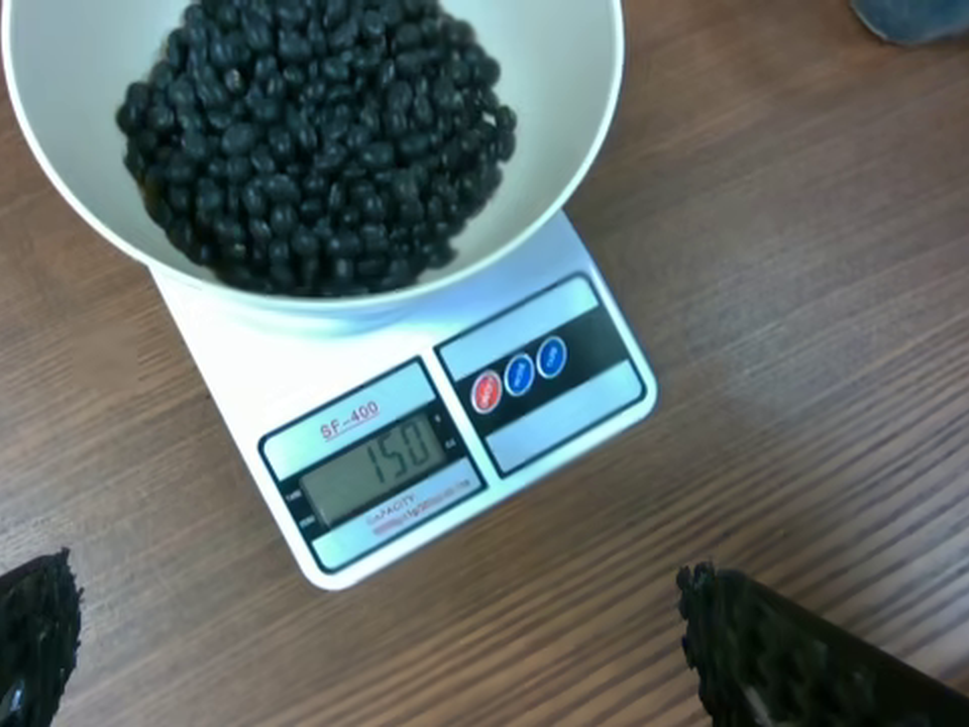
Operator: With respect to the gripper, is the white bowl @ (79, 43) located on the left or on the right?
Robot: Left
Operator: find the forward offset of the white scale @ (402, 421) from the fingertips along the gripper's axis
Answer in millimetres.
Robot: 138 mm
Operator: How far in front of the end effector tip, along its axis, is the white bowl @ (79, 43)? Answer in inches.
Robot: 6.0 in
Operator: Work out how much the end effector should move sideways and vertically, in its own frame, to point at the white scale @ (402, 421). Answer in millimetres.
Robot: Right 2 mm, down 53 mm
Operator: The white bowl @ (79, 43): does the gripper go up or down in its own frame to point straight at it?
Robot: Up
